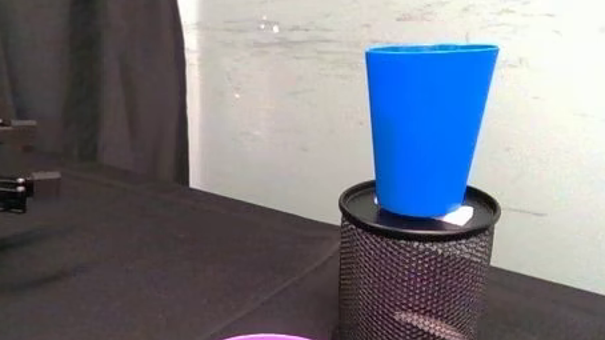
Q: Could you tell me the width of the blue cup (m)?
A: 0.050
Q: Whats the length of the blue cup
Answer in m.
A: 0.084
